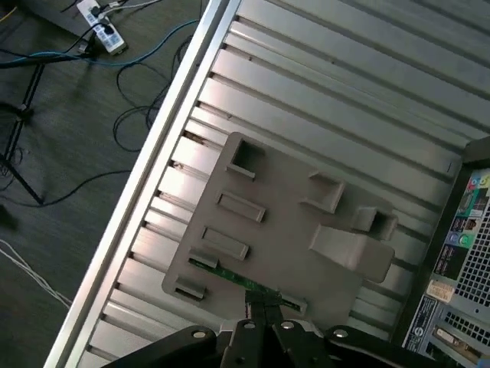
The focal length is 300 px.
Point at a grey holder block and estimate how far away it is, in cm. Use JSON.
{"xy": [363, 254], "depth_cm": 22.3}
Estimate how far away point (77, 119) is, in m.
1.19
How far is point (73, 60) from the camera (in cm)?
120.1
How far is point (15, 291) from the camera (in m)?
1.16
